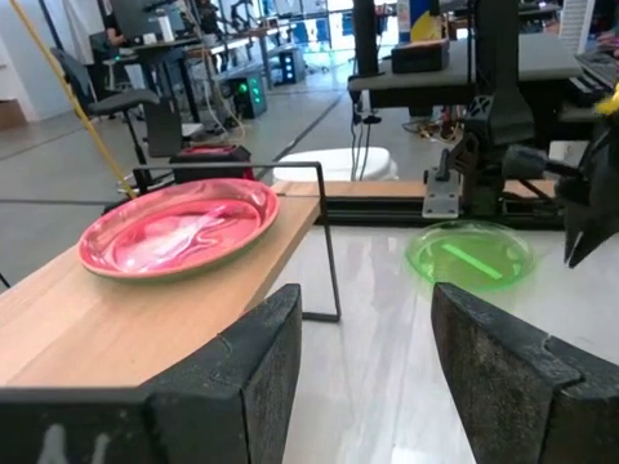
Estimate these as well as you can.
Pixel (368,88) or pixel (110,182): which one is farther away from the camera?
Pixel (110,182)
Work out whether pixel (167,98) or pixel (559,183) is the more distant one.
Pixel (167,98)
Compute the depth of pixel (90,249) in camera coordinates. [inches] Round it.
Around 12 inches
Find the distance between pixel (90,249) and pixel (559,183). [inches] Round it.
Around 16 inches
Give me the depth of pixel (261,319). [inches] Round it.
Around 3 inches
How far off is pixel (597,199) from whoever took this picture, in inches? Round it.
Around 13 inches
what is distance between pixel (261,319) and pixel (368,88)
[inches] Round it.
Around 35 inches
